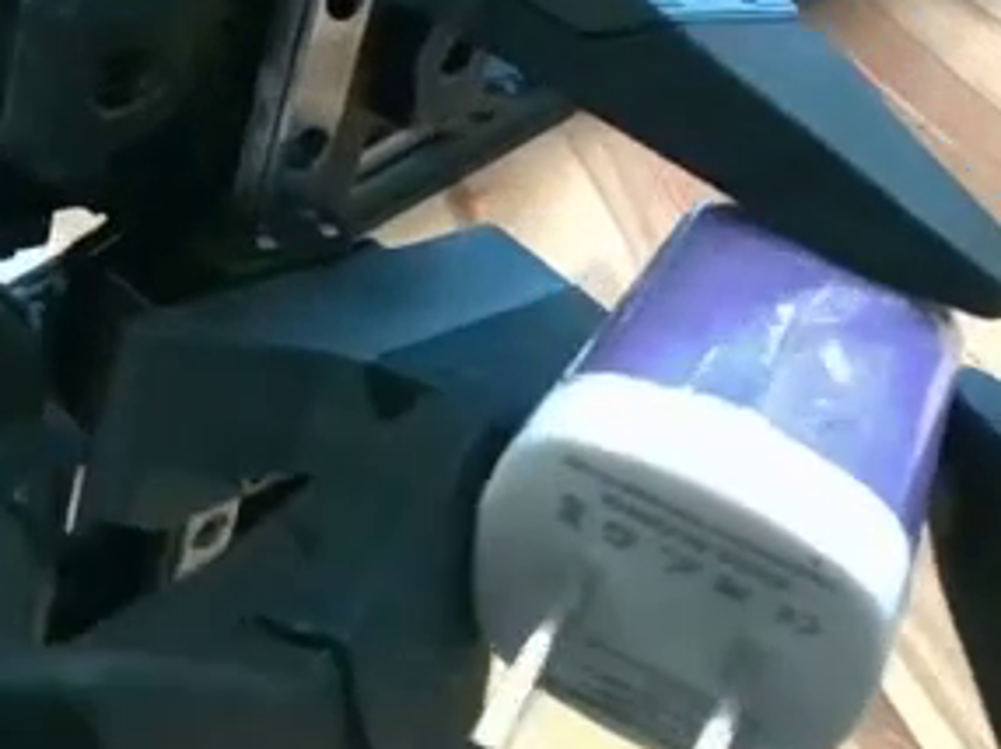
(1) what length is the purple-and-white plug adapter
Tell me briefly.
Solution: The real-world length of the purple-and-white plug adapter comes to approximately 0.041 m.
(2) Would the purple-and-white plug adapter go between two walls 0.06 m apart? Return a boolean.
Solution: true
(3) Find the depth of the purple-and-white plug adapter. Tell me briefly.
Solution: The purple-and-white plug adapter sits 0.075 m from the camera.
